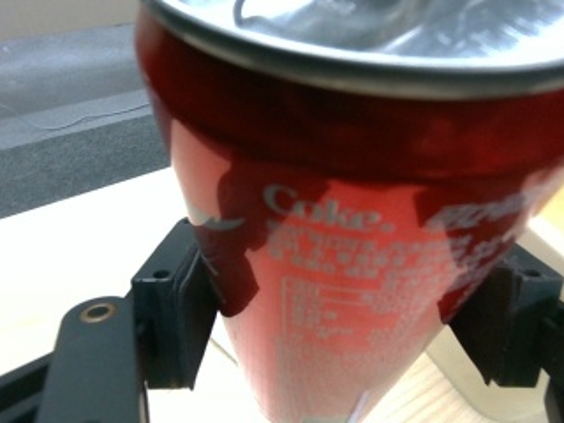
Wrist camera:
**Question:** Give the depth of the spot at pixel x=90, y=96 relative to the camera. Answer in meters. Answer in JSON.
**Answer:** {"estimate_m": 1.608}

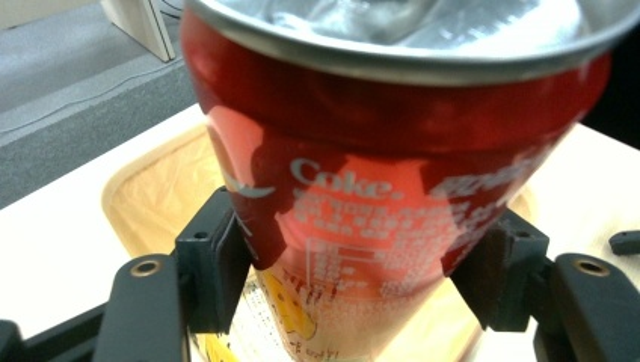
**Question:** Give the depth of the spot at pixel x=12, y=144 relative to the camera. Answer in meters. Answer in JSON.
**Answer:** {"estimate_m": 1.193}

